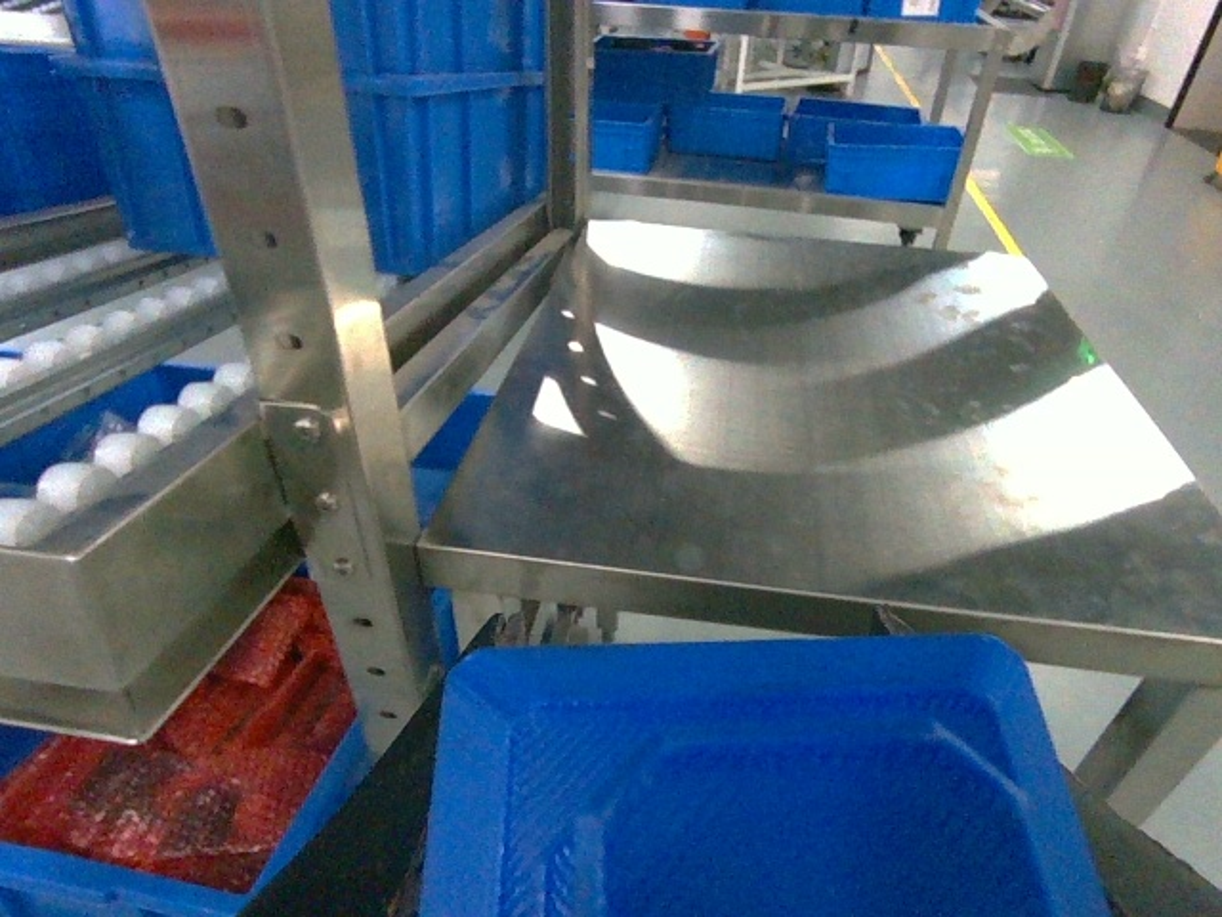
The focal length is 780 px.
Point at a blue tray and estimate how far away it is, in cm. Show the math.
Pixel: (764, 784)
Edges: (434, 776), (1064, 776)
Span in pixels = 1064 - 434 = 630 px
Real span ~ 5.0 cm
Depth = focal length * real span / span in pixels = 780 * 5.0 / 630 = 6.2 cm
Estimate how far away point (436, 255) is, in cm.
74.6
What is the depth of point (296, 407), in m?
0.379
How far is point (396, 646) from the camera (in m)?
0.490
